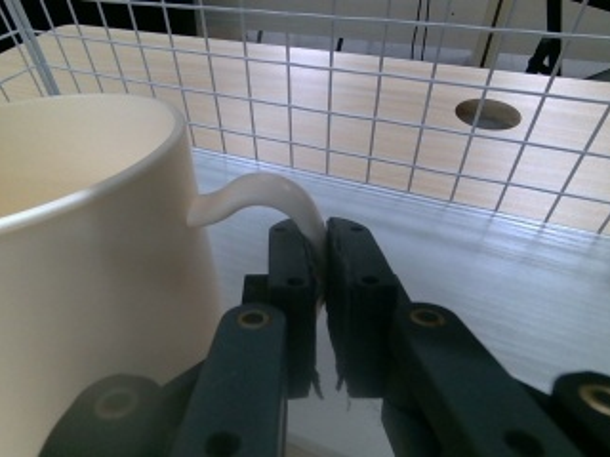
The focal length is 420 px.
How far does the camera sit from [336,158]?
0.989ft

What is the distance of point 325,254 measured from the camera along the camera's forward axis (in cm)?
9.9

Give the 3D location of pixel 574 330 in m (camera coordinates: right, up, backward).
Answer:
(0.119, -0.045, -0.191)

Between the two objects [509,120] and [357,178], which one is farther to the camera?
[509,120]

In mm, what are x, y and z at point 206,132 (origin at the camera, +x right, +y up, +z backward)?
(-80, 78, -332)

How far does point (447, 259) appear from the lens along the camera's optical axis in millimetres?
220

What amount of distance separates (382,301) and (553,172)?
26.9 centimetres

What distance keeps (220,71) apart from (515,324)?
1.170 feet

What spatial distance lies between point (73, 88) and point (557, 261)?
43.4 cm

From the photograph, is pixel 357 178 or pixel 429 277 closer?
pixel 429 277

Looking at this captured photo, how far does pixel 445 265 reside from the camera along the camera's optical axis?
0.711 feet

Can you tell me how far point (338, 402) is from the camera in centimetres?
16.7

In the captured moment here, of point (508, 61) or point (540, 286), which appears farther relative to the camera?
point (508, 61)

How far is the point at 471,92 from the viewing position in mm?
381

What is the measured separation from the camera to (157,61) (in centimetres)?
44.3

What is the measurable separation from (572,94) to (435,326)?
1.288 ft

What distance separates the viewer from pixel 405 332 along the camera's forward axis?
2.69 inches

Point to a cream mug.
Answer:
(29, 258)
